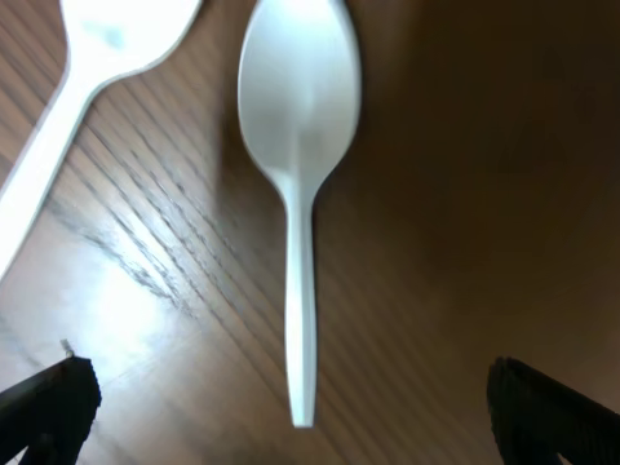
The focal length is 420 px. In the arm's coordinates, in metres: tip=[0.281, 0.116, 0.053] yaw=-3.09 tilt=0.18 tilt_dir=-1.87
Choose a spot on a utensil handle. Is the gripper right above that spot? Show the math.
Utensil handle: pixel (21, 195)
Spot straight below the gripper: (274, 272)
Gap right in the image ≈ -0.089 m
Gap up in the image ≈ 0.030 m
Image right, in the arm's axes = (cos(yaw), sin(yaw)) = (cos(-3.09), sin(-3.09)) = (-0.999, -0.052)
Image up, in the arm's axes = (-sin(yaw), cos(yaw)) = (0.052, -0.999)
Move = gap right · image right + gap up · image up = -0.089 · (-0.999, -0.052) + 0.030 · (0.052, -0.999) = (0.090, -0.025) m
Target = tip + move = (0.281, 0.116) + (0.090, -0.025) = (0.371, 0.091) m
Length of the move = √(0.090² + (-0.025)²) = 0.093 m
Lined up (within 0.02 m)? 0.093 ≥ 0.02, so no
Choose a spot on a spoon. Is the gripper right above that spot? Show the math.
Spoon: pixel (300, 82)
Spot straight below the gripper: (274, 272)
Gap right in the image ≈ 0.008 m
Gap up in the image ≈ 0.068 m
Image right, in the arm's axes = (cos(yaw), sin(yaw)) = (cos(-3.09), sin(-3.09)) = (-0.999, -0.052)
Image up, in the arm's axes = (-sin(yaw), cos(yaw)) = (0.052, -0.999)
Move = gap right · image right + gap up · image up = 0.008 · (-0.999, -0.052) + 0.068 · (0.052, -0.999) = (-0.004, -0.068) m
Target = tip + move = (0.281, 0.116) + (-0.004, -0.068) = (0.277, 0.048) m
Length of the move = √((-0.004)² + (-0.068)²) = 0.068 m
Lined up (within 0.02 m)? 0.068 ≥ 0.02, so no
